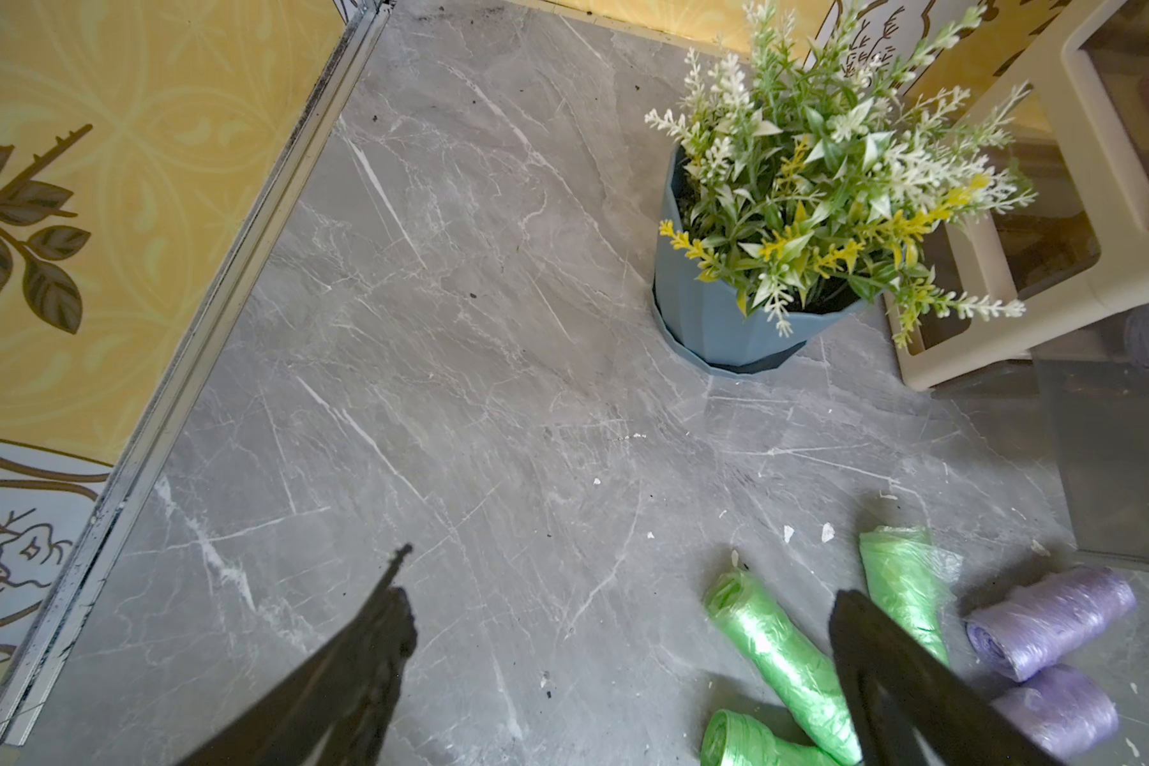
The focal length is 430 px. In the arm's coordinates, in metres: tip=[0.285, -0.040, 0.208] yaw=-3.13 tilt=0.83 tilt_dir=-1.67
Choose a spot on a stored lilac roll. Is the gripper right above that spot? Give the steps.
Stored lilac roll: pixel (1057, 613)
Going straight down, the gripper lands at: (579, 566)
Gap right in the picture: about 0.304 m
Gap up in the picture: about -0.027 m
Picture right, in the arm's axes = (cos(yaw), sin(yaw)) = (cos(-3.13), sin(-3.13)) = (-1.000, -0.012)
Picture up, in the arm's axes = (-sin(yaw), cos(yaw)) = (0.012, -1.000)
Move = gap right * picture right + gap up * picture up = 0.304 * (-1.000, -0.012) + (-0.027) * (0.012, -1.000) = (-0.304, 0.023) m
Goal = tip + move = (0.285, -0.040) + (-0.304, 0.023) = (-0.019, -0.017) m
Distance to move = sqrt((-0.304)^2 + 0.023^2) = 0.305 m
Lined up (within 0.02 m)? 0.305 >= 0.02, so no
